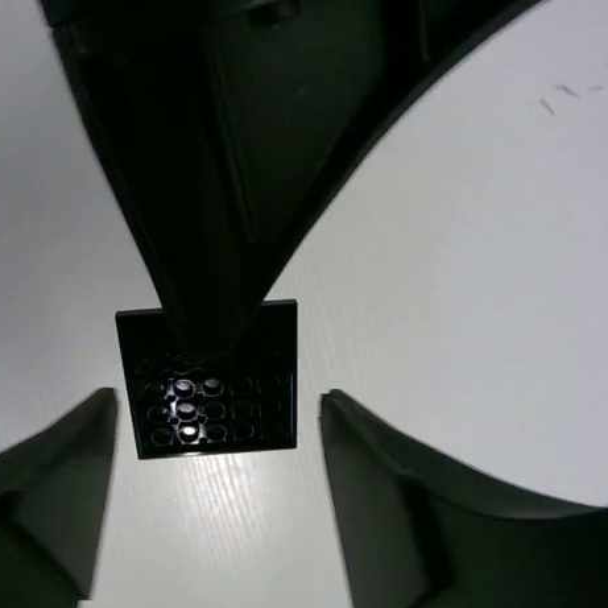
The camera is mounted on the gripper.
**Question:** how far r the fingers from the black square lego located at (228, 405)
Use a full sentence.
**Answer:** The distance from the fingertips to the black square lego located at (228, 405) is 5 mm.

